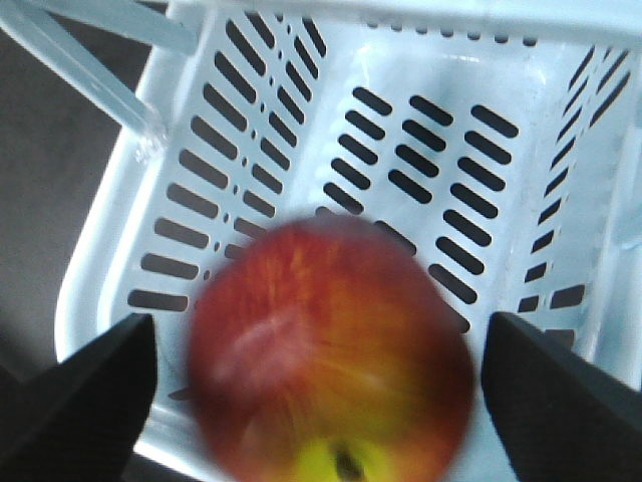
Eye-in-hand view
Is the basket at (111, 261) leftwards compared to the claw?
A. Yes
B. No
A. Yes
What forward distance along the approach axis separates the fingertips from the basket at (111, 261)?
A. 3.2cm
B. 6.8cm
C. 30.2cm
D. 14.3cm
B. 6.8cm
